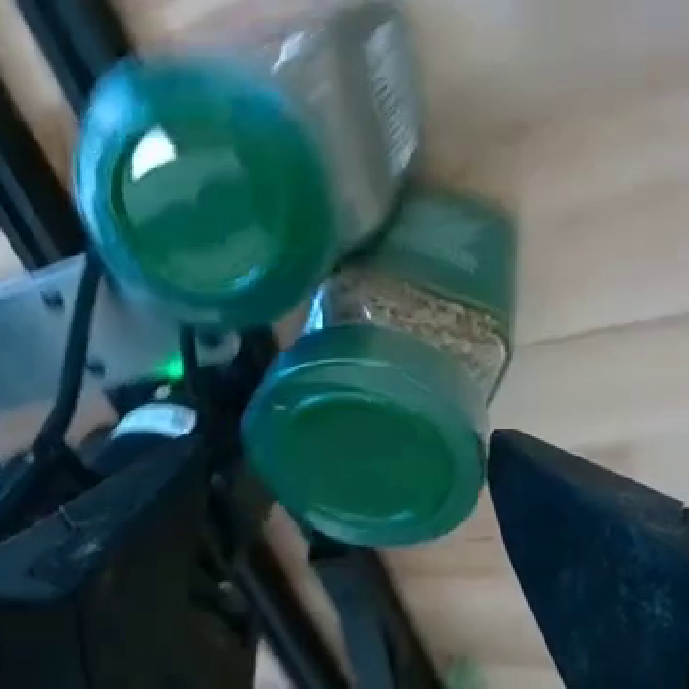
Prompt: Does hugging the right side of the frame give more or less clearance from the green lid located at (205, 200) than hugging the left side?
Options: more | less
Response: more

Prompt: If the photo is rotated 180 degrees, on which side of the green-lidded jar located at (366, 429) does the green lid located at (205, 200) appear, left or right?
Options: left | right
Response: right

